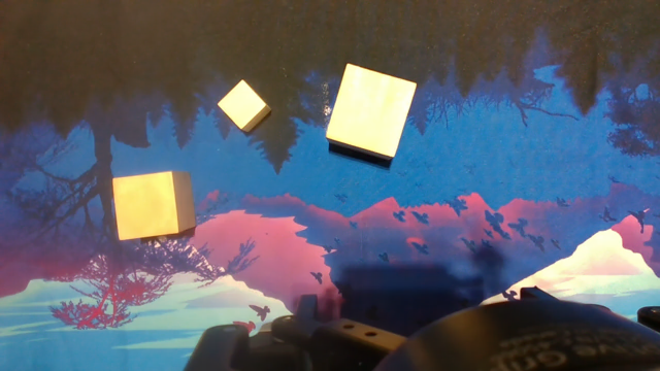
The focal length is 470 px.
camera range to the spot at [596, 101]: 42.2 cm
the spot at [645, 175] distance from viewpoint: 42.3 cm
camera-to-spot at [338, 157] distance: 42.5 cm
camera range to the spot at [484, 171]: 42.4 cm
the spot at [76, 18] distance to camera: 42.3 cm
range to the spot at [492, 298]: 42.6 cm
the spot at [28, 205] depth (from camera): 42.7 cm
